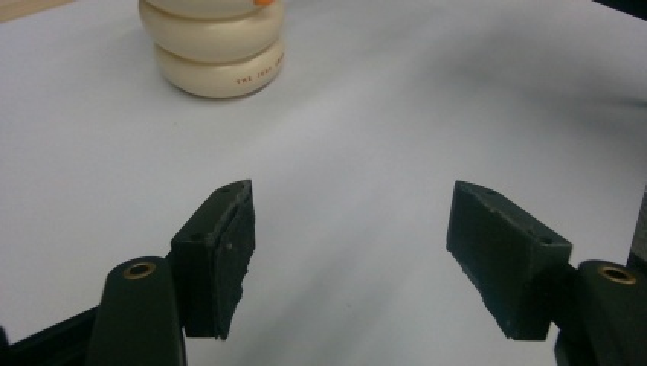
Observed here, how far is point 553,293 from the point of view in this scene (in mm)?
70

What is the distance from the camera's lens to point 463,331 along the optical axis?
179 millimetres

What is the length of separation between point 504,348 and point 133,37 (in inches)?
14.53

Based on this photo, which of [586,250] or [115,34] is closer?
[586,250]

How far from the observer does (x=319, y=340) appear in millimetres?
169

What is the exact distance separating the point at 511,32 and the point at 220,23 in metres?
0.331

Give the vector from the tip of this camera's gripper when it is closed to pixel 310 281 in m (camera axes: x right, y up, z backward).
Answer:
(-0.017, -0.049, -0.074)

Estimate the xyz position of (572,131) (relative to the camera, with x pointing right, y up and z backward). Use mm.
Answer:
(219, 44, -285)

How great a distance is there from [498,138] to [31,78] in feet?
1.230

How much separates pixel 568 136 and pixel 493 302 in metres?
0.271

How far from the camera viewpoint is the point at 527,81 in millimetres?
321

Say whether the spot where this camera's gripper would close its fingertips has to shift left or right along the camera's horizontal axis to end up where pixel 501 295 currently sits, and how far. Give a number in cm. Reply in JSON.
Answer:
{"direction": "right", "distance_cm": 3.2}

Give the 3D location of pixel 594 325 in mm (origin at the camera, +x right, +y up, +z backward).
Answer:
(46, -24, -56)

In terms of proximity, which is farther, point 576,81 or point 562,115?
point 576,81

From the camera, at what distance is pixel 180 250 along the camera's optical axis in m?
0.068

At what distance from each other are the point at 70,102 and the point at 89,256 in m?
0.133

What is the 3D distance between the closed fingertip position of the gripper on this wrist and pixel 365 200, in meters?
0.111

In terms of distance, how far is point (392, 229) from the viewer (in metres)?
0.211

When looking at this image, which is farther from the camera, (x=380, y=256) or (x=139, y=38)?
(x=139, y=38)

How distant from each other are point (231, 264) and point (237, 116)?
0.633 ft

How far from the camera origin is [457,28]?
36.6 cm

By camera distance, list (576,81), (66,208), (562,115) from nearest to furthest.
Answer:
(66,208)
(562,115)
(576,81)

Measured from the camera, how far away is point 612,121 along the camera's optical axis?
0.299 meters

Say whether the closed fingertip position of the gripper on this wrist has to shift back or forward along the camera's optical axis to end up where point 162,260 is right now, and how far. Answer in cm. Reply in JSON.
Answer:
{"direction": "back", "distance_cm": 4.3}

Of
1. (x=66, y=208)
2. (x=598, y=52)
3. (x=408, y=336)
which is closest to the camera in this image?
(x=408, y=336)

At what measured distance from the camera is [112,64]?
0.897 feet

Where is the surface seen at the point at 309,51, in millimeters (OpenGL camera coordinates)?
(-12, 124, -312)
